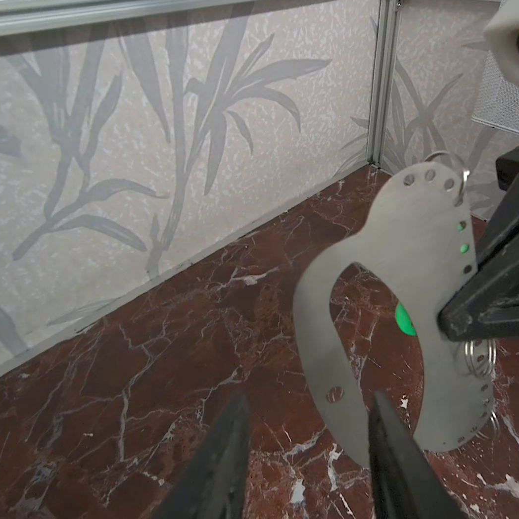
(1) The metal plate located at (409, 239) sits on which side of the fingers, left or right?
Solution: right
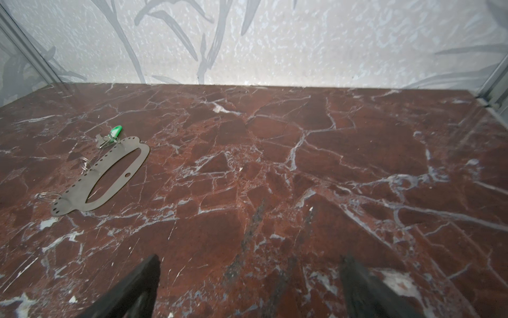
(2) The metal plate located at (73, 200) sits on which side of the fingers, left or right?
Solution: left
